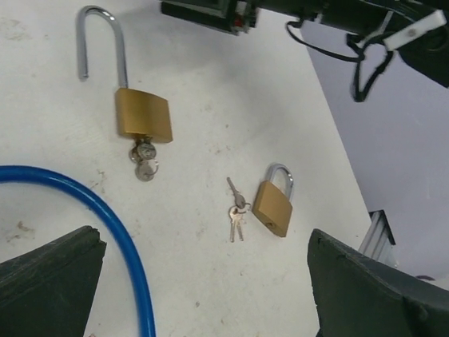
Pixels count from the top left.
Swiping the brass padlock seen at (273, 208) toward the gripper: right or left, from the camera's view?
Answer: left
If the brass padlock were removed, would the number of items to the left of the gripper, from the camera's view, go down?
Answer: no
